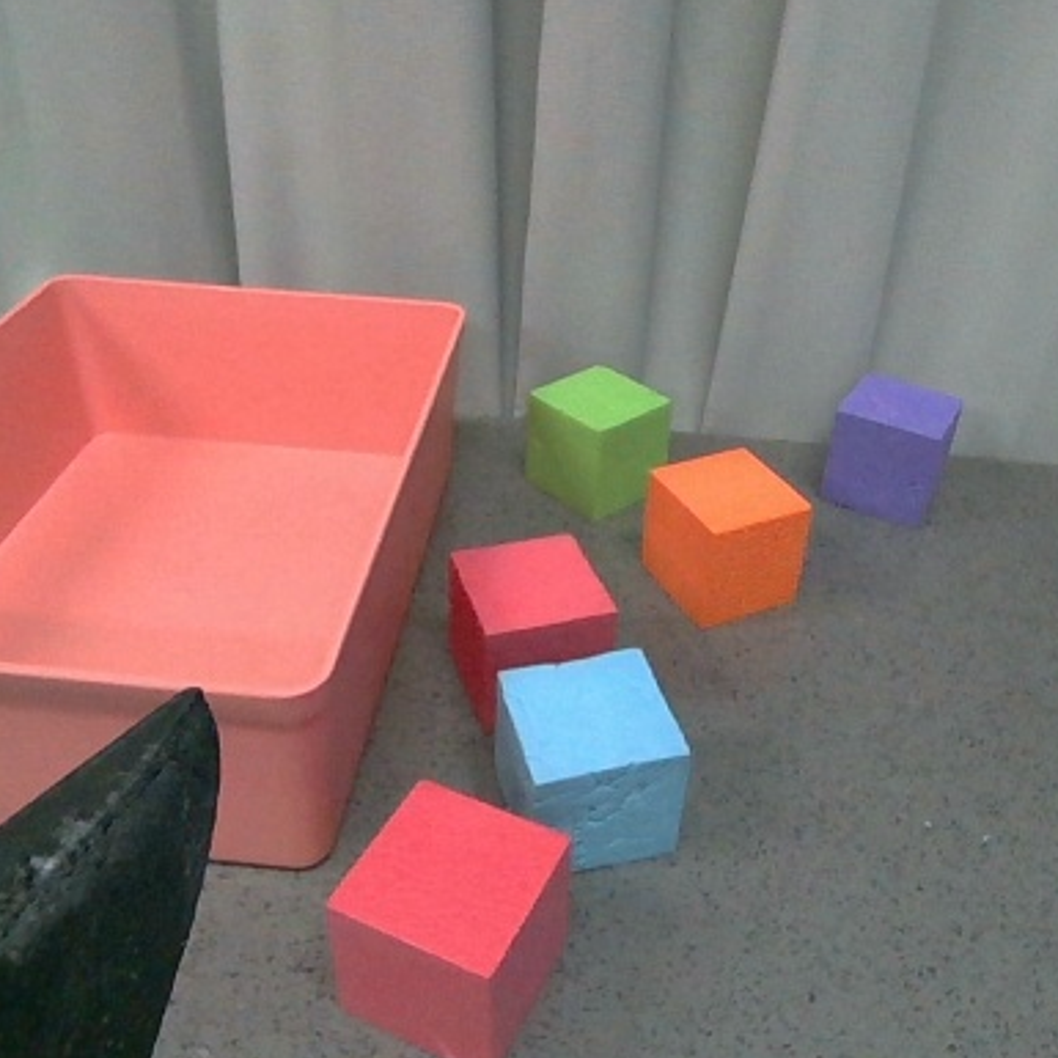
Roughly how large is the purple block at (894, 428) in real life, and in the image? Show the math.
Physical span ≈ 7.9 cm
Edges: (869, 511), (908, 383)
Span in the image = √((908 − 869)² + (511 − 383)²) = 134 px
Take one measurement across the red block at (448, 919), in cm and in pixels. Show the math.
Physical span ≈ 7.9 cm
Edges: (393, 1031), (502, 812)
Span in the image = √((502 − 393)² + (1031 − 812)²) = 245 px
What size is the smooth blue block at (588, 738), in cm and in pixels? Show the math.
Physical span ≈ 8.0 cm
Edges: (575, 660), (610, 863)
Span in the image = √((610 − 575)² + (863 − 660)²) = 206 px
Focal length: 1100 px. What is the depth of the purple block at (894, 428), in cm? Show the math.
Distance from the camera = focal length × physical span ÷ span in the image = 1100 × 7.9 ÷ 134 = 64.9 cm
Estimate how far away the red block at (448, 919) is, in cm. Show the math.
Distance from the camera = focal length × physical span ÷ span in the image = 1100 × 7.9 ÷ 245 = 35.5 cm
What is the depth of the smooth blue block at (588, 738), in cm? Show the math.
Distance from the camera = focal length × physical span ÷ span in the image = 1100 × 8.0 ÷ 206 = 42.7 cm
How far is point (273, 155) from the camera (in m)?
0.645
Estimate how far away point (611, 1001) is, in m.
0.382
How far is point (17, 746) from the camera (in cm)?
38.1
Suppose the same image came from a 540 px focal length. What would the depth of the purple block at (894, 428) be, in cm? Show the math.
Distance from the camera = focal length × physical span ÷ span in the image = 540 × 7.9 ÷ 134 = 31.8 cm
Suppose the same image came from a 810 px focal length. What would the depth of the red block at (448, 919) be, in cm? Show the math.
Distance from the camera = focal length × physical span ÷ span in the image = 810 × 7.9 ÷ 245 = 26.1 cm
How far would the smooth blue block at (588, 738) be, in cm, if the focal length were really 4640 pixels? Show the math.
Distance from the camera = focal length × physical span ÷ span in the image = 4640 × 8.0 ÷ 206 = 180.2 cm
